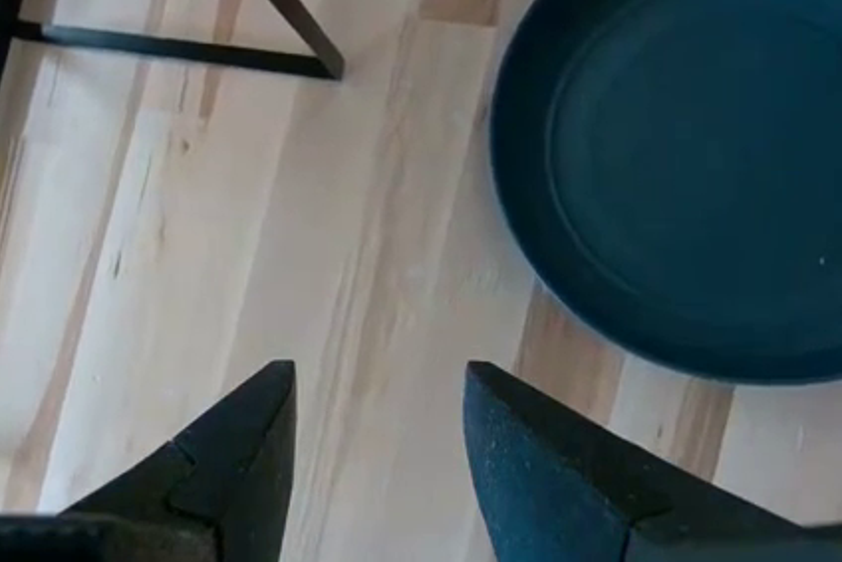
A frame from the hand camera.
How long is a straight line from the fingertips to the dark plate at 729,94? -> ~24.6 cm
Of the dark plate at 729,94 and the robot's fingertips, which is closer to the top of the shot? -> the dark plate at 729,94
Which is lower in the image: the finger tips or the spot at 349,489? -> the spot at 349,489
